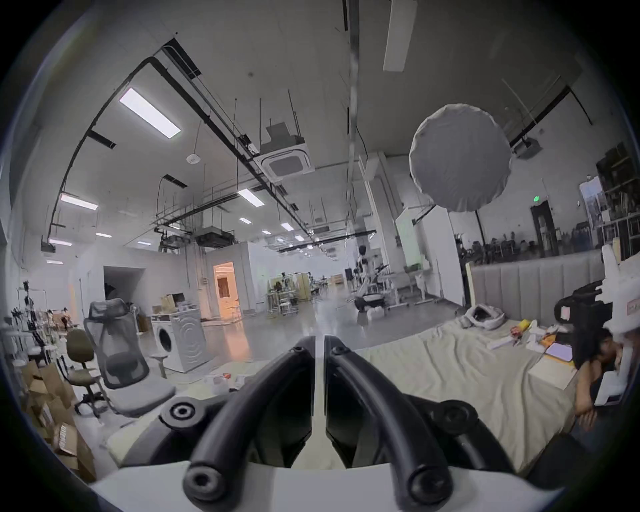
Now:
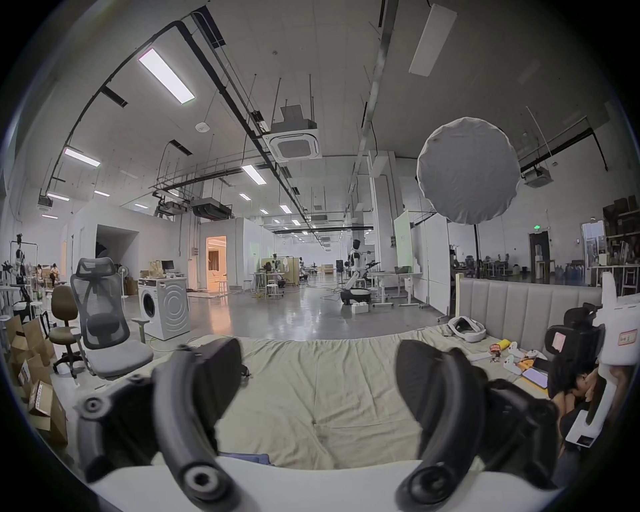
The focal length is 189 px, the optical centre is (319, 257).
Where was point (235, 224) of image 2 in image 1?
[240, 248]
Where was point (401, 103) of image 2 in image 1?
[382, 103]
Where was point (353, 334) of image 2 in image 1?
[373, 340]
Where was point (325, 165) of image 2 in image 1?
[319, 177]
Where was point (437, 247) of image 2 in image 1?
[441, 239]
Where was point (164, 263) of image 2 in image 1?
[175, 296]
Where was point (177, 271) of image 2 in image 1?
[189, 303]
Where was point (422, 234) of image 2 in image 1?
[425, 228]
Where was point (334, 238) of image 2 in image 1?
[339, 248]
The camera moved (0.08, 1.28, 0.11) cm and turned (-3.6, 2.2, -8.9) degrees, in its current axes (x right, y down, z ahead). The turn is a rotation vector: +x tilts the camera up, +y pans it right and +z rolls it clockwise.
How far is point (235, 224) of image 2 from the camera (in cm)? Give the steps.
In image 1: (240, 248)
Lens distortion: too large to triangulate
Estimated depth ≈ 718.3 cm
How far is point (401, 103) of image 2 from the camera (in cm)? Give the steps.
In image 1: (382, 103)
Lens distortion: too large to triangulate
Estimated depth ≈ 363.2 cm
